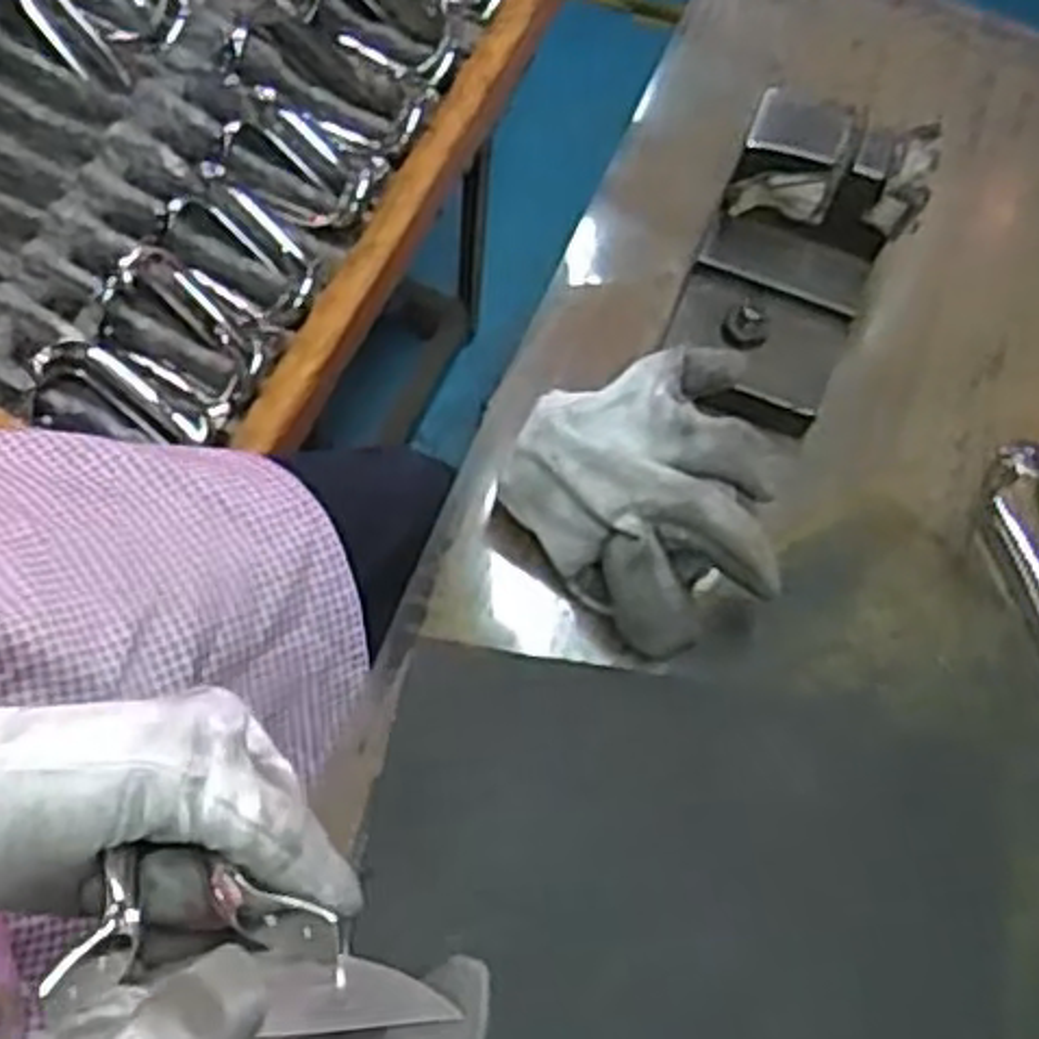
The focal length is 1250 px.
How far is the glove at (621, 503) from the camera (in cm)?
42.8
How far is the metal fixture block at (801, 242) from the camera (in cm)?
45.9
